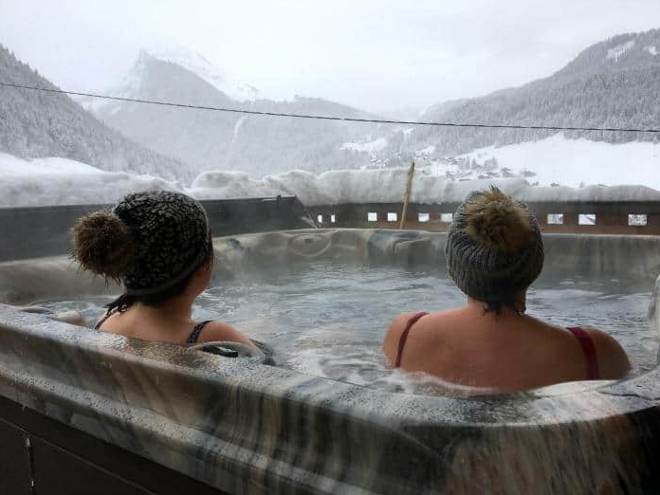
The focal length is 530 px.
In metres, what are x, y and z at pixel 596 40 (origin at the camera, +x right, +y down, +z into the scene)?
(4.76, -3.70, 9.38)

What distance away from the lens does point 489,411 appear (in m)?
0.50

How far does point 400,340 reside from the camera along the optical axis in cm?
112

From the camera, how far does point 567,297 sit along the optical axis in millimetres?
2518

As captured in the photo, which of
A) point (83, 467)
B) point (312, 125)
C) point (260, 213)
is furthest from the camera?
point (312, 125)

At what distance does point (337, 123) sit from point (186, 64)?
7.69 m

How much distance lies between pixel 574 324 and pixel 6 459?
1922 mm

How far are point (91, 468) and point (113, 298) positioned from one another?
1.96 meters

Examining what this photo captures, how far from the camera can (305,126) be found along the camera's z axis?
15.2m

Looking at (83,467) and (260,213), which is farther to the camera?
(260,213)

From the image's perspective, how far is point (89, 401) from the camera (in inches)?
30.9

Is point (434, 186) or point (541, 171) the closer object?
point (434, 186)

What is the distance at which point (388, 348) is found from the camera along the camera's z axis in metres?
1.19

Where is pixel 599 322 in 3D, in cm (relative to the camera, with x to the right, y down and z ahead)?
(105, 29, 204)

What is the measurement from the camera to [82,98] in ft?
43.0

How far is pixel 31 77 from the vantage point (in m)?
12.3

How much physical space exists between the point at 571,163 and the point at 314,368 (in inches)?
279

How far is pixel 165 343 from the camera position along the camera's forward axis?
2.63 feet

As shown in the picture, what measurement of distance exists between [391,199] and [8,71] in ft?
34.6

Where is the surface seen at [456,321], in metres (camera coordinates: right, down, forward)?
(0.24, 0.14, 1.01)

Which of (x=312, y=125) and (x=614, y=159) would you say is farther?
(x=312, y=125)

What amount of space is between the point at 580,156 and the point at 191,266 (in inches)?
307

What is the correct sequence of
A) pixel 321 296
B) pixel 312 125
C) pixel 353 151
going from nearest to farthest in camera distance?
pixel 321 296, pixel 353 151, pixel 312 125
